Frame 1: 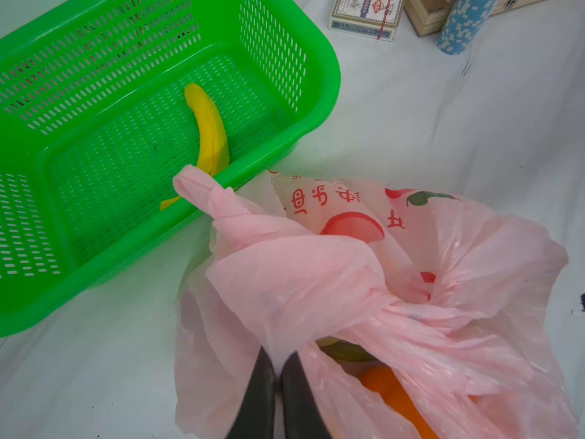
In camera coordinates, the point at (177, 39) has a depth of 30.7 cm.
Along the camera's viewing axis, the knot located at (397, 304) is 11.8 cm out.
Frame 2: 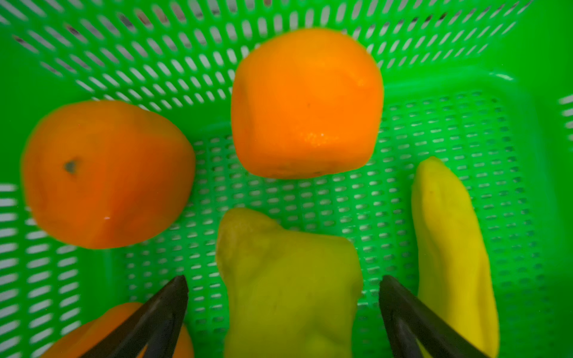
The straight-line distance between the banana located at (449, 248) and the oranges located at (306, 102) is 10.4 cm.
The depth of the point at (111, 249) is 13.6 cm.
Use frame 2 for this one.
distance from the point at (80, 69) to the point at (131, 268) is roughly 11.5 cm
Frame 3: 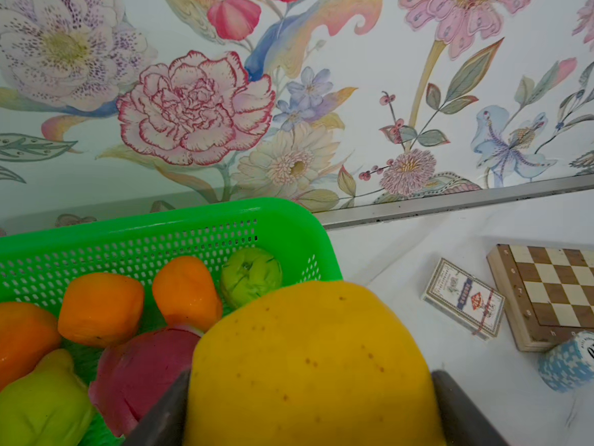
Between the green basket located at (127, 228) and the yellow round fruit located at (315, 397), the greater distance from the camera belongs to the green basket.
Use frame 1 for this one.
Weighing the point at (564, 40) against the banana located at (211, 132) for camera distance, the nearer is the banana located at (211, 132).
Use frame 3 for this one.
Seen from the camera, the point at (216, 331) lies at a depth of 9.5 cm.
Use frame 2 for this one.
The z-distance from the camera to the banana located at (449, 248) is 10.5 cm.
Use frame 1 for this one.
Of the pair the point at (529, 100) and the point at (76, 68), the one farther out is the point at (529, 100).
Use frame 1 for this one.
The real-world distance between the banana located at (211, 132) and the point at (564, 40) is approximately 46.2 cm.
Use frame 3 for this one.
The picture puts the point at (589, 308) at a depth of 40.4 cm.
